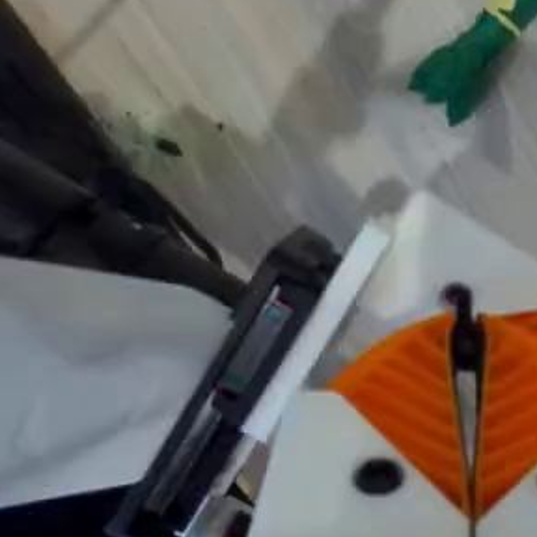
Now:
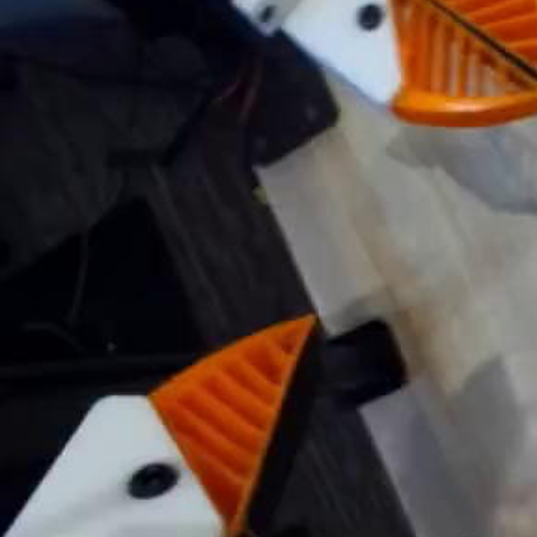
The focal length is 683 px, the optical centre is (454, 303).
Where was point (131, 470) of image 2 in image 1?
on the gripper
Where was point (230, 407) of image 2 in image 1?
on the gripper
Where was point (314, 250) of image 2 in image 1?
hidden
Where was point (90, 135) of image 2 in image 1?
out of view
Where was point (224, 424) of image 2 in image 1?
on the gripper
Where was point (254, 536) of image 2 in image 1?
on the gripper
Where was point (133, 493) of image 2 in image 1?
on the gripper
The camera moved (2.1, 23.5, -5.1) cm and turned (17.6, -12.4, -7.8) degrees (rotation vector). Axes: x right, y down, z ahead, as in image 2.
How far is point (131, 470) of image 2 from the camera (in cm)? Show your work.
In image 1: it moves with the camera, so can't triangulate
Depth ≈ 12.2 cm
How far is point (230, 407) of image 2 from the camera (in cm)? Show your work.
In image 1: it moves with the camera, so can't triangulate
Depth ≈ 14.7 cm
